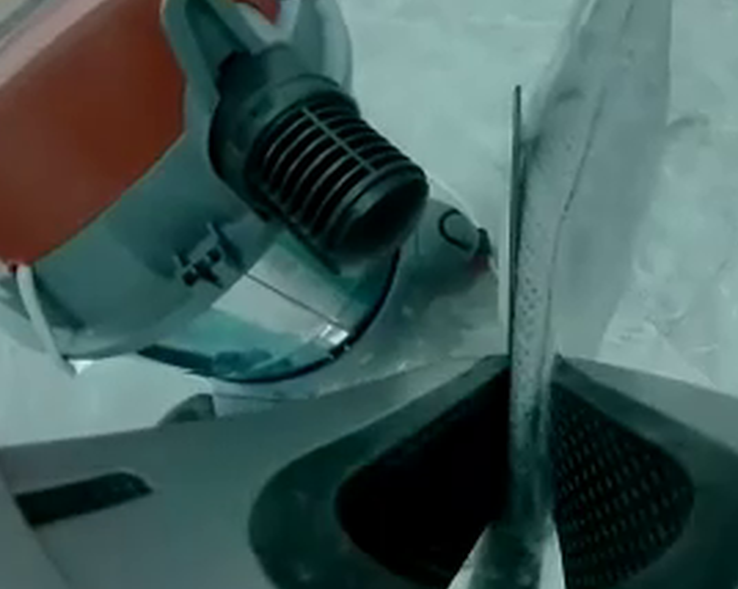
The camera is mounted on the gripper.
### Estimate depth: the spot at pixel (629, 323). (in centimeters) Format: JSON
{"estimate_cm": 44.4}

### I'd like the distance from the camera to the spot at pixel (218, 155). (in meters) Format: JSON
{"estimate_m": 0.169}

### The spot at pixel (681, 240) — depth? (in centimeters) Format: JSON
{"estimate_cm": 44.0}

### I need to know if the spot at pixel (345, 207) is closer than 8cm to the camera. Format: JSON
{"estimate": false}

